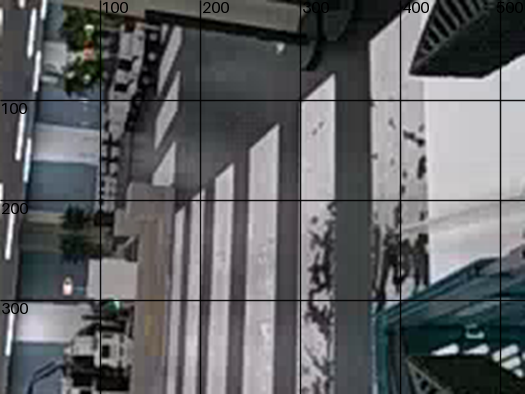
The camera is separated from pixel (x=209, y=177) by 501 cm.
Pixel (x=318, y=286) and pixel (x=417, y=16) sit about 124 cm from each other.
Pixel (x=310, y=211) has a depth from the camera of 278 cm.
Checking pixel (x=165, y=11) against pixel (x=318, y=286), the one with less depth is pixel (x=318, y=286).
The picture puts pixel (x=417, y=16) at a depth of 208 cm.
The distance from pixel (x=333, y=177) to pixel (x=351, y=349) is 78 cm.
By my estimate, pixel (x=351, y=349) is 227 cm from the camera.
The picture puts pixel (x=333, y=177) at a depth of 258 cm.
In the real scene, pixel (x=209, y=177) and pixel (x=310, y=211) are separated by 235 cm, point to point.
